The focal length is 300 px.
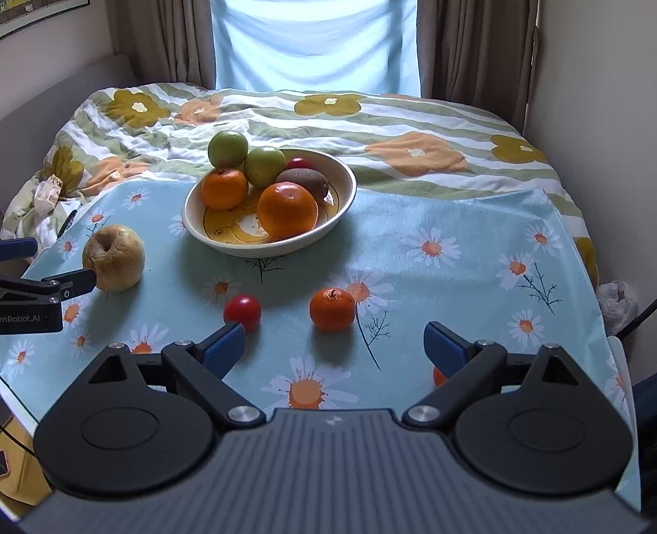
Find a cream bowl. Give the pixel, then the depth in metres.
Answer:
[340,214], 0.298 metres

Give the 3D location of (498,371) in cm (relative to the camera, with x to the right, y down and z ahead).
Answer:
(4.8, 3.4, 7.4)

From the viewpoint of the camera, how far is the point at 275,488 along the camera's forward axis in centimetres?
3.7

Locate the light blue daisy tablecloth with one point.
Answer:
(451, 267)

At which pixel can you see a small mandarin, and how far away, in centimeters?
[331,308], 23.5 centimeters

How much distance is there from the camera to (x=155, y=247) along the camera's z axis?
329 mm

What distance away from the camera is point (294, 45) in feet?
4.446

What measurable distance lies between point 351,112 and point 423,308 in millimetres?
953

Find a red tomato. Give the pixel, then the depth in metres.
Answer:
[242, 310], 0.237 metres

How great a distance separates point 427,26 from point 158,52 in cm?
141.7

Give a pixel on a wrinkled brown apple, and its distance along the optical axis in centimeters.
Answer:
(113,257), 24.5 centimeters

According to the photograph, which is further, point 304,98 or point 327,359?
point 304,98

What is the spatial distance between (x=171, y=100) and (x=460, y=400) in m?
1.652

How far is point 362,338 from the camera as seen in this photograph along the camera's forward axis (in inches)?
9.60

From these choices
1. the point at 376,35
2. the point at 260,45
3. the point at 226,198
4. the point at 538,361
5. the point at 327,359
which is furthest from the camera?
the point at 260,45

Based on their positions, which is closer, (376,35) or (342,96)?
(342,96)

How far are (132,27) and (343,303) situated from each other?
76.73 inches

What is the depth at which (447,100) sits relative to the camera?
1327mm

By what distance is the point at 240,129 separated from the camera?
989 millimetres

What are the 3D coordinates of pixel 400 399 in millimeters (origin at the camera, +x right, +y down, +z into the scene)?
(51, 109, 204)

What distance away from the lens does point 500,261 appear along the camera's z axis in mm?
296

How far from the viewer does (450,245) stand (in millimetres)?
315

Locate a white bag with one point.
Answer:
[618,302]
